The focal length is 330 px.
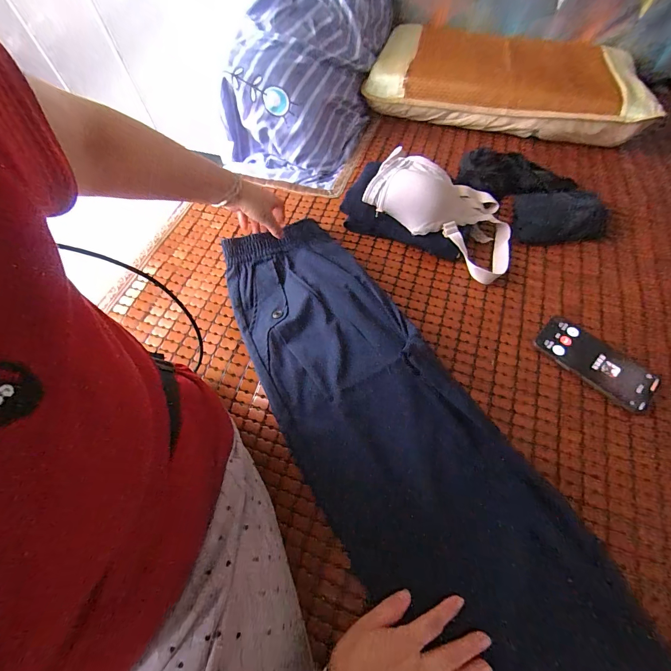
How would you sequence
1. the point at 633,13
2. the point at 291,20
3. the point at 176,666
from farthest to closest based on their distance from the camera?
1. the point at 633,13
2. the point at 291,20
3. the point at 176,666

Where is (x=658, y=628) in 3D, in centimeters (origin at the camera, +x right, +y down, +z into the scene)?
(33.7, 30.6, 34.1)

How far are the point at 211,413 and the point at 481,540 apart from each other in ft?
1.126

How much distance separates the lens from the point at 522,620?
1.137 ft

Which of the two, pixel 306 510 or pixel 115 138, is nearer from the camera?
pixel 115 138

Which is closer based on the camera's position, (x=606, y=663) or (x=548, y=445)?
(x=606, y=663)

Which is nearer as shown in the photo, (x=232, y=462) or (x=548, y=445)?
(x=232, y=462)

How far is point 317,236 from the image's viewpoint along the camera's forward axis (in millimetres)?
605

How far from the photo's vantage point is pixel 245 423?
48.7 centimetres

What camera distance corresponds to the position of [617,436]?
1.437 feet

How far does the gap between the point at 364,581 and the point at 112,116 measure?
0.557 m

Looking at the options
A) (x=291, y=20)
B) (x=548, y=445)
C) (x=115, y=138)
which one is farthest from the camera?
(x=291, y=20)

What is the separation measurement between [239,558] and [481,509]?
27.7cm

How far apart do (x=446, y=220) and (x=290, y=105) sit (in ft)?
1.277

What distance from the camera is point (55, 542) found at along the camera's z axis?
185 millimetres

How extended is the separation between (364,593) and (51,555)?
31.6 centimetres

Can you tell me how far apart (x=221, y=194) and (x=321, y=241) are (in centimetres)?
19.3

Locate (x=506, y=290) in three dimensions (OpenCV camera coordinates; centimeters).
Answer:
(29.3, -7.7, 55.9)

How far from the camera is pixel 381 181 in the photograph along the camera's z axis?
568 mm

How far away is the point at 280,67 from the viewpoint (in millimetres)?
627

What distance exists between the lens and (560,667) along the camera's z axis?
1.070 ft

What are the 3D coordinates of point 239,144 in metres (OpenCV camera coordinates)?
(-0.219, -0.434, 0.744)

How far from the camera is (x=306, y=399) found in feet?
1.536
